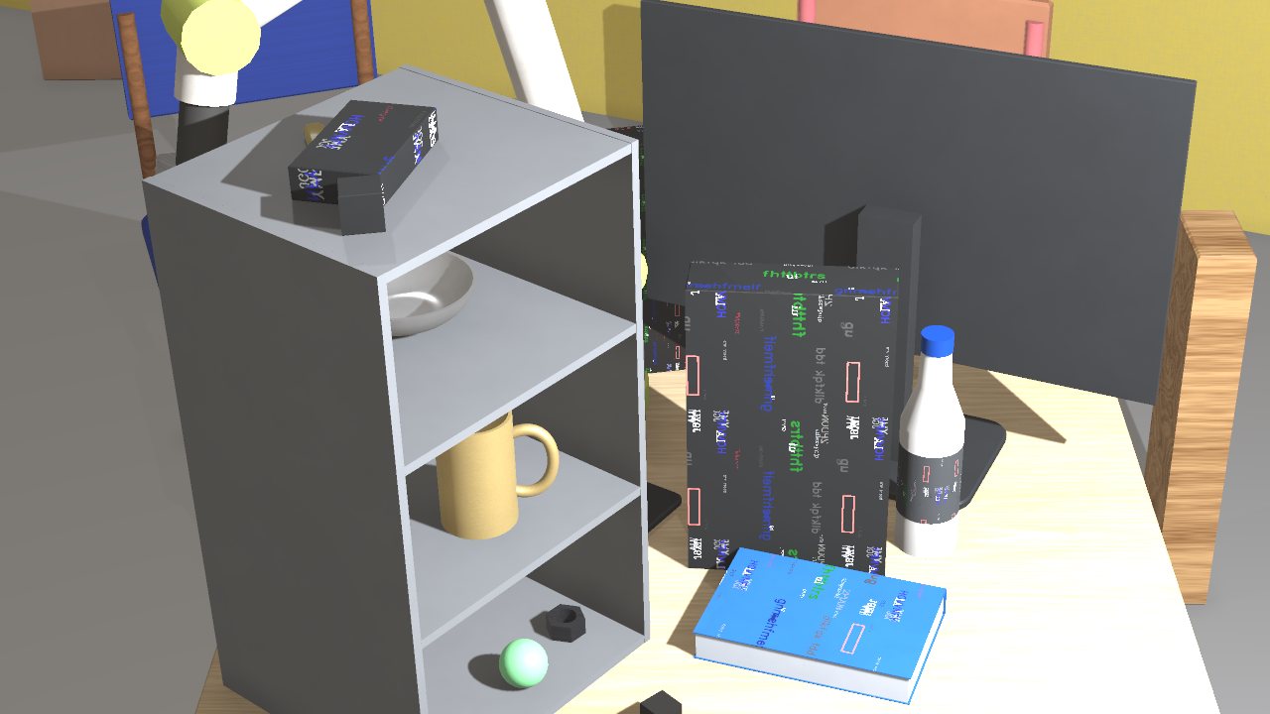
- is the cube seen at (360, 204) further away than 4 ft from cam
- Yes
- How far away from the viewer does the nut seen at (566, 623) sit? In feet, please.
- Approximately 6.0 ft
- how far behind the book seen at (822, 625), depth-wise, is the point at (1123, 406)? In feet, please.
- Approximately 6.3 ft
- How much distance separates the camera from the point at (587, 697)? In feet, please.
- Approximately 5.9 ft
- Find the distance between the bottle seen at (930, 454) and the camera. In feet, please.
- Approximately 6.2 ft
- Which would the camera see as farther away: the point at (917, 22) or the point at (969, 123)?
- The point at (917, 22)
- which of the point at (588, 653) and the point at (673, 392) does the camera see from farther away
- The point at (673, 392)
